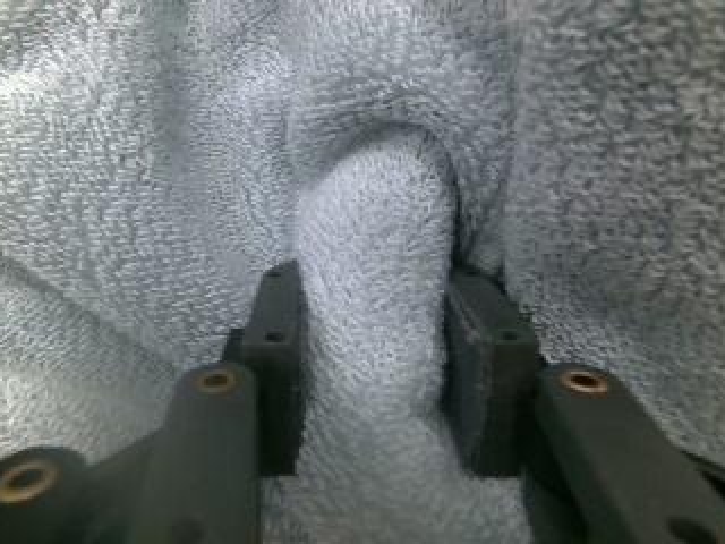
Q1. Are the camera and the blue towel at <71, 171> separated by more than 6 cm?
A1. Yes

